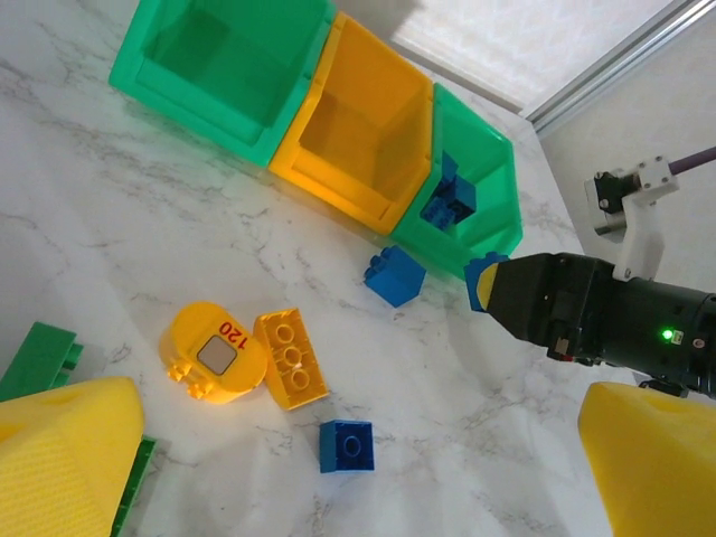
### Which way do you tap the blue lego near x=347, y=441, left or right in this view, to open the gap between it and the small blue brick near x=478, y=265?
(A) right
(B) left
B

### If y grows downward from the top of the photo, does the blue lego near x=347, y=441 have a bigger y than the small blue brick near x=478, y=265?
(A) no
(B) yes
B

### If x-coordinates increased from the right edge toward the left edge, would the blue lego near x=347, y=441 have a higher x-coordinate than the small blue brick near x=478, y=265?
(A) no
(B) yes
B

